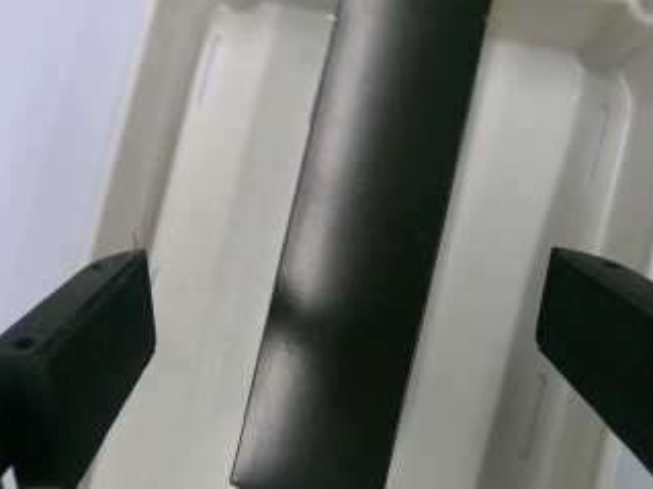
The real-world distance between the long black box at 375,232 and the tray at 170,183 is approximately 11.4cm.
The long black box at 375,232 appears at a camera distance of 14.1cm.
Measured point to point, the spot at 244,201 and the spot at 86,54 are 11.5cm apart.
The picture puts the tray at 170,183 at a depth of 20.7cm.
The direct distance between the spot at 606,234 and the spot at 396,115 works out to 10.8cm.
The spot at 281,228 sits 20.1cm from the camera.
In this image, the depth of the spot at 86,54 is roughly 21.7cm.
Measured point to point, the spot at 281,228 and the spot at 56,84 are 14.1cm apart.
